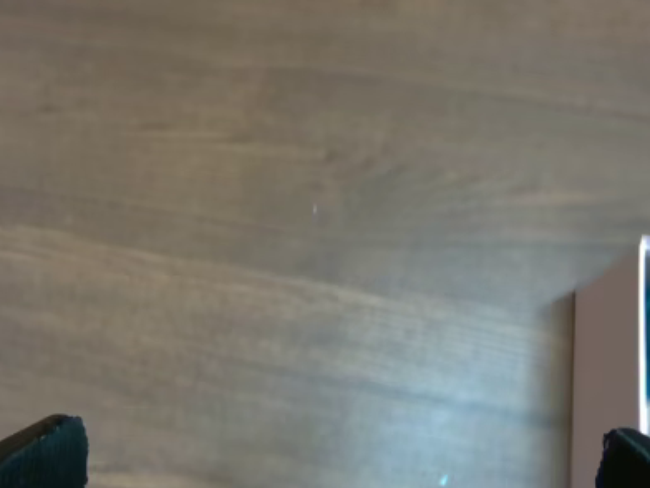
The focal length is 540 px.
What distance is the spot at (242, 448) from the camera at?
A) 27.4 cm
B) 38.4 cm
B
How far into the scene is the spot at (67, 434), counting from the camera?
A) 9.1 cm
B) 4.3 cm
C) 1.0 cm
D) 2.0 cm
A
Which is further off, the spot at (242, 317) or the spot at (347, 92)?
A) the spot at (242, 317)
B) the spot at (347, 92)
B
Along the viewing direction, how far away is the spot at (330, 228)?
A) 44.9 cm
B) 67.7 cm
C) 101.9 cm
D) 29.8 cm
A
Note to self: check how much farther the spot at (463, 24) is from the camera than the spot at (468, 485).
A) 16.2 cm
B) 10.2 cm
A
